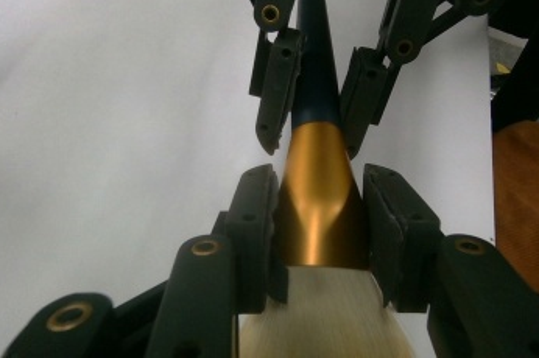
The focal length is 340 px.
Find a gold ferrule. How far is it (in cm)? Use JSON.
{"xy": [321, 238], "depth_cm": 7.6}
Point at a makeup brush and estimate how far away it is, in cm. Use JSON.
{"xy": [334, 322], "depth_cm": 7.0}
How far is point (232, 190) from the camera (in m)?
0.178
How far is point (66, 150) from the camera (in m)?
0.168
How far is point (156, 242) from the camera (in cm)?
15.8
